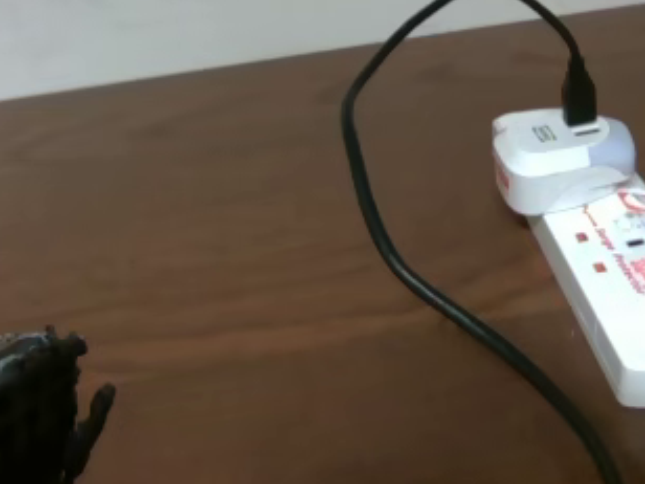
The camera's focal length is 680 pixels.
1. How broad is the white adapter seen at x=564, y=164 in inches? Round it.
2 inches.
